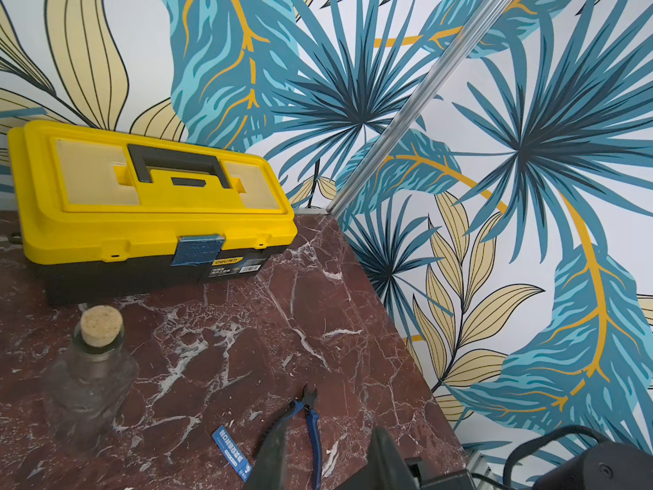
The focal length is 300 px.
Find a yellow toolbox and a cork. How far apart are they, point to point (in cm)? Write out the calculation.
Yellow toolbox: at (144, 214), depth ≈ 36.9 cm
Cork: at (102, 319), depth ≈ 19.9 cm
Gap across the image ≈ 11.9 cm
Depth gap = 36.9 - 19.9 = 17.0 cm
Distance = √(gap across the image² + depth gap²) = √(11.9² + 17.0²) = 20.8 cm
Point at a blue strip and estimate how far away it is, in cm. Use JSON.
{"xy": [222, 437], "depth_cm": 45.0}
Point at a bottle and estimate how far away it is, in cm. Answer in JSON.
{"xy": [90, 377], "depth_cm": 22.7}
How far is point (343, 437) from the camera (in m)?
0.565
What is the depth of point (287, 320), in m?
0.634
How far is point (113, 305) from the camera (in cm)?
46.3
